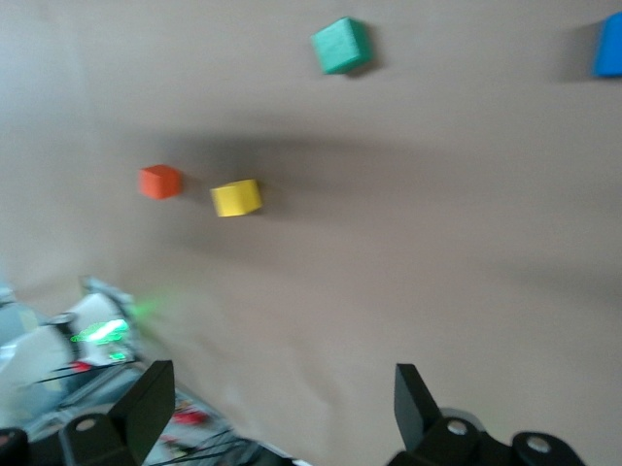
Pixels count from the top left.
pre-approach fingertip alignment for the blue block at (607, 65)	27.7 cm right and 19.1 cm up.
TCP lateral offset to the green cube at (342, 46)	4.8 cm right.
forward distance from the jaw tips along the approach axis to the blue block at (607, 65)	19.3 cm.
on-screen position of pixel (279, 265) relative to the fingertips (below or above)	Above.
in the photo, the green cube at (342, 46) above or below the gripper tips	Above.
